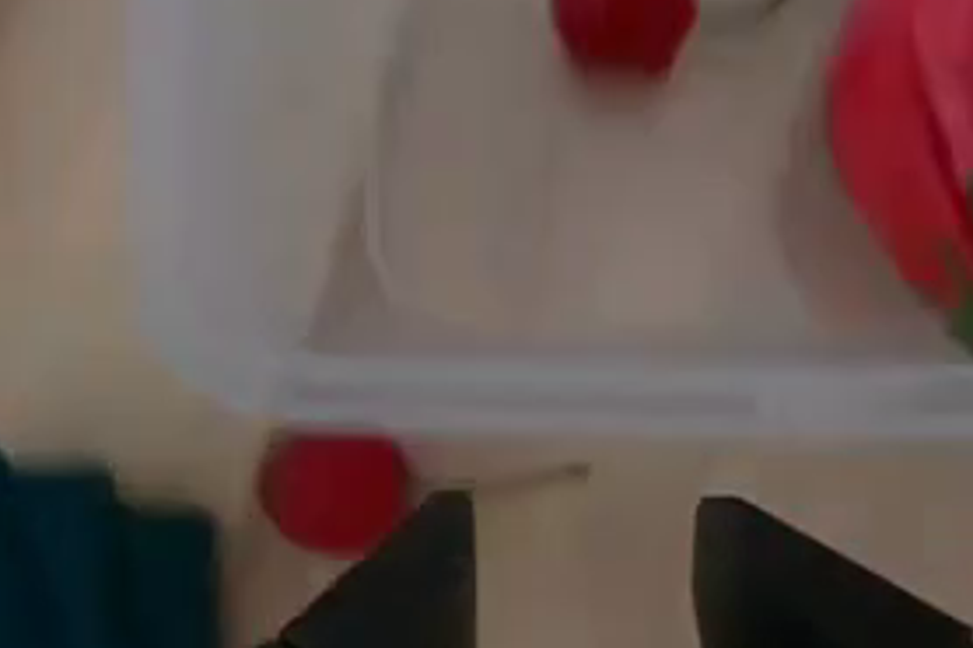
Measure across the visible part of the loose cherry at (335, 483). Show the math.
Actual size ≈ 2.0 cm
Edge pixels: (332, 558), (337, 436)
Size in pixels = √((337 − 332)² + (558 − 436)²) = 122 px
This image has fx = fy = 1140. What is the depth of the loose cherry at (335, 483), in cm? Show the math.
Distance from the camera = focal length × actual size ÷ size in pixels = 1140 × 2.0 ÷ 122 = 18.7 cm
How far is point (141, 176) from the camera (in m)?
0.200
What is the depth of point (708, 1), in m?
0.192
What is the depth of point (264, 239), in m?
0.195
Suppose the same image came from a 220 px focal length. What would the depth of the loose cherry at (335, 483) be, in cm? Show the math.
Distance from the camera = focal length × actual size ÷ size in pixels = 220 × 2.0 ÷ 122 = 3.6 cm
